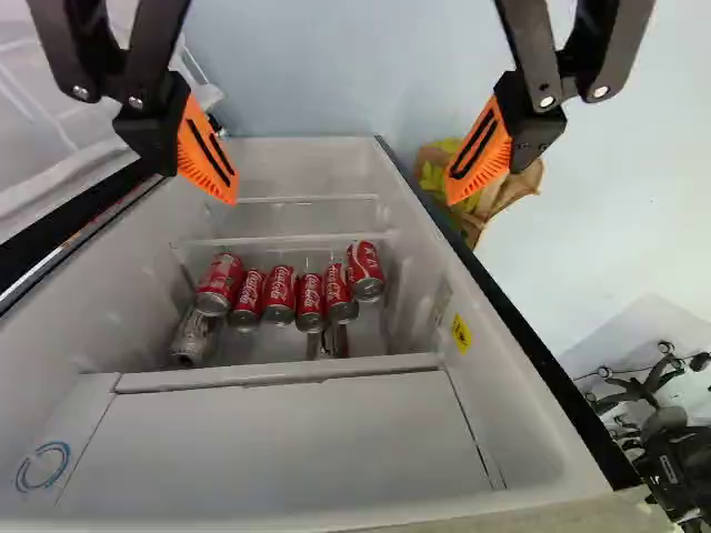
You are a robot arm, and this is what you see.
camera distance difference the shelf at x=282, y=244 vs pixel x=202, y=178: 0.35 metres.
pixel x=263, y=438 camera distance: 0.22 metres.
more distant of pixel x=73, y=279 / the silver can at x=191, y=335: The silver can at x=191, y=335.
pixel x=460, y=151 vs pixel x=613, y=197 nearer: Pixel x=460, y=151.
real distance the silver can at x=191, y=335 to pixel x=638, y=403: 3.10 metres.
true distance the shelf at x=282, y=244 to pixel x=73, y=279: 0.28 metres.
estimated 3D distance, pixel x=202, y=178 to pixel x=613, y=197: 1.30 metres.
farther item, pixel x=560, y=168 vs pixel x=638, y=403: Pixel x=638, y=403.
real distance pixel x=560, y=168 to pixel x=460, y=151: 0.94 metres.
